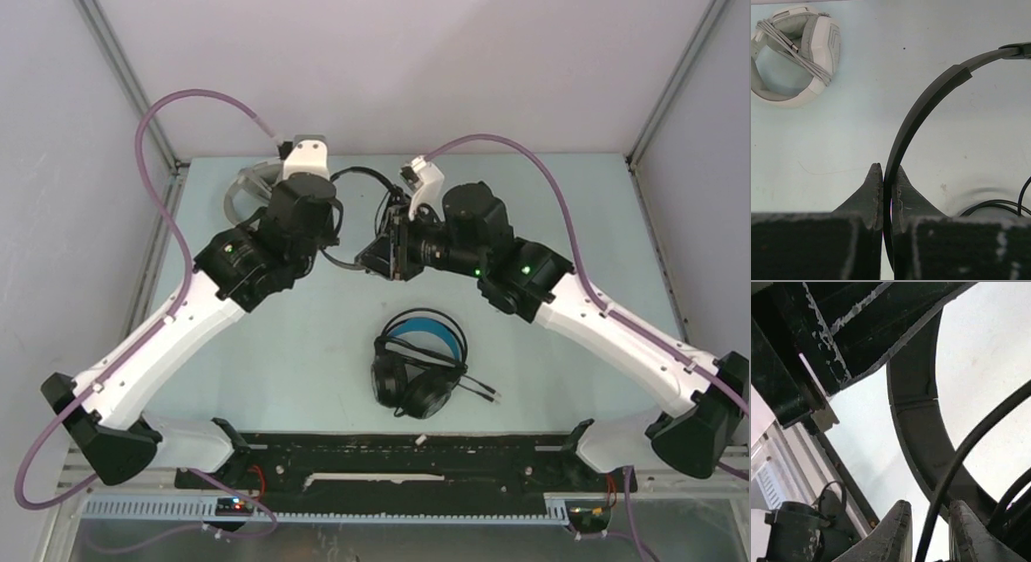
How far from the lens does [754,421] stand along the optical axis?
0.773 metres

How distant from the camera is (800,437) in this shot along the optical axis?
28.46 inches

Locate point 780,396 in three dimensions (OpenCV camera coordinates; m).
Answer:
(-0.031, -0.007, 0.126)

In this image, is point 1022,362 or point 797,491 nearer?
point 1022,362

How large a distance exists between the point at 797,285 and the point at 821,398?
33 millimetres

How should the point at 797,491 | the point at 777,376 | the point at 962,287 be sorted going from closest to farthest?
the point at 777,376 → the point at 962,287 → the point at 797,491

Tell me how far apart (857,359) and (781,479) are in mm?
600

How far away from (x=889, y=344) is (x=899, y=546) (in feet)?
0.261

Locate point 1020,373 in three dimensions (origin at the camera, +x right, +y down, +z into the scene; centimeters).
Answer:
(15.9, -5.9, 51.2)

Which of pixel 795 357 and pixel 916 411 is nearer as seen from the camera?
pixel 795 357

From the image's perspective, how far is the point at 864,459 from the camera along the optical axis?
620mm

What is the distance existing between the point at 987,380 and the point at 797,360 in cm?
43.5

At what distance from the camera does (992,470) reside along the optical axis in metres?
0.488

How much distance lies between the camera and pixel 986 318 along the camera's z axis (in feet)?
1.887

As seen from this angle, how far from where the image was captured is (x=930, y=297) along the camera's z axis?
0.162 metres

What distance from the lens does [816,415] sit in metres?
0.131

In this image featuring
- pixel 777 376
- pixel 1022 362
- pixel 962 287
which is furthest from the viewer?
pixel 1022 362

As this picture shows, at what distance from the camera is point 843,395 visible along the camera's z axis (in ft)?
2.288

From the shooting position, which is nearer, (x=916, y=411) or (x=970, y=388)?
(x=916, y=411)

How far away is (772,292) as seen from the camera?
11.8cm

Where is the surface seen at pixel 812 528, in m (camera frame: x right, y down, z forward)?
(-0.088, 0.122, 0.483)

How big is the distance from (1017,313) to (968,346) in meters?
0.076

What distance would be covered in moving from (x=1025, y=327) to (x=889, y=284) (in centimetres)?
42.7
